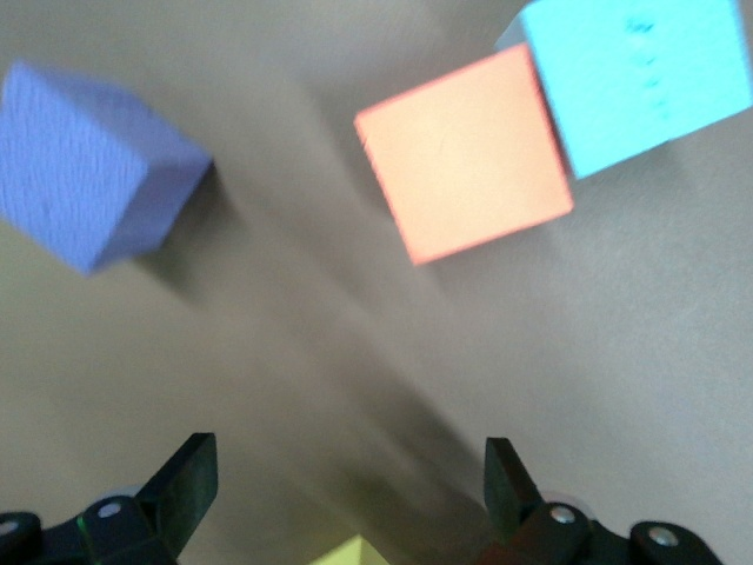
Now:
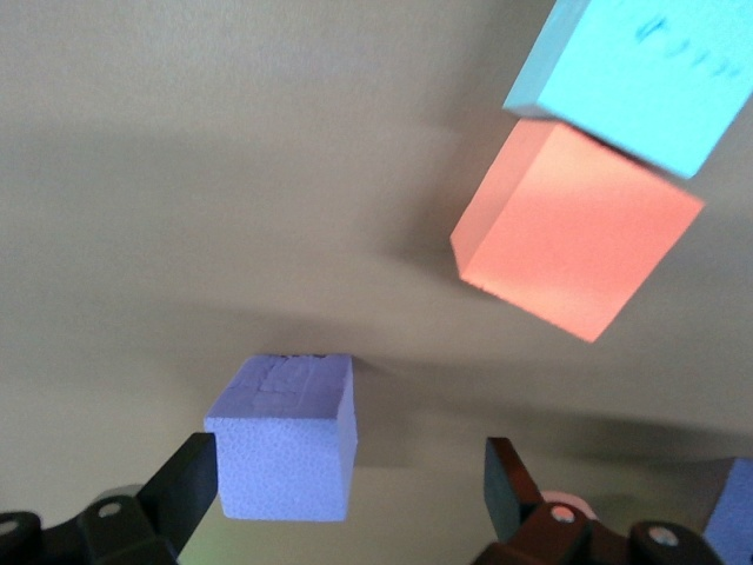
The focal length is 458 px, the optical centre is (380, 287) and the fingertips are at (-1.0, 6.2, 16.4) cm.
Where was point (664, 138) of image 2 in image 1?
[584, 127]
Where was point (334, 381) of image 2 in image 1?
[177, 158]
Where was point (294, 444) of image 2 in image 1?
[92, 160]
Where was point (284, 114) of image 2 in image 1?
out of view
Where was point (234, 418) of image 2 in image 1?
[49, 86]
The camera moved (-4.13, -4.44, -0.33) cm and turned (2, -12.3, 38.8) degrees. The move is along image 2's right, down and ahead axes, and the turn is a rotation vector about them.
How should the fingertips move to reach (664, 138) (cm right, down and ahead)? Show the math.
In image 1: (584, 127)
Lens distortion: small
With the camera's turn undone = (584, 127) rotated by (-2, 12.3, -38.8) degrees = (543, -3)
Disparity in y = -3 - 138 = -141 px
Pixels from centre = -3 - 287 = -290 px
Depth = (focal length * move down - pixels from centre * move ahead) / disparity = (458 * (-4.44) - (-290) * (-0.33)) / (-141) = (-2033.52 - 95.7) / (-141) = -2129.22 / (-141) = 15.1 cm
Right of the camera ≈ 9.5 cm
Down from the camera ≈ -5.0 cm
Offset = (right, down, depth) - fingertips = (9.5, -5.0, 15.1) - (-1.0, 6.2, 16.4) = (10.5, -11.2, -1.3) cm
Between the fingers? no
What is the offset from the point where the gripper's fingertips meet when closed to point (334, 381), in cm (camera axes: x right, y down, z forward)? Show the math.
In image 1: (177, 158)
Lens distortion: small
With the camera's turn undone = (177, 158) rotated by (-2, 12.3, -38.8) degrees = (253, 295)
Disparity in y = 295 - 381 = -86 px
Pixels from centre = 295 - 287 = 8 px
Depth = (focal length * move down - pixels from centre * move ahead) / disparity = (458 * (-4.44) - 8 * (-0.33)) / (-86) = (-2033.52 - (-2.64)) / (-86) = -2030.88 / (-86) = 23.6 cm
Right of the camera = (x - centre x) * depth / focal length = (334 - 380) * 23.6 / 458 = -2.4 cm
Down from the camera = (y - centre y) * depth / focal length = (381 - 287) * 23.6 / 458 = 4.8 cm
Offset = (right, down, depth) - fingertips = (-2.4, 4.8, 23.6) - (-1.0, 6.2, 16.4) = (-1.4, -1.4, 7.2) cm
Between the fingers? no
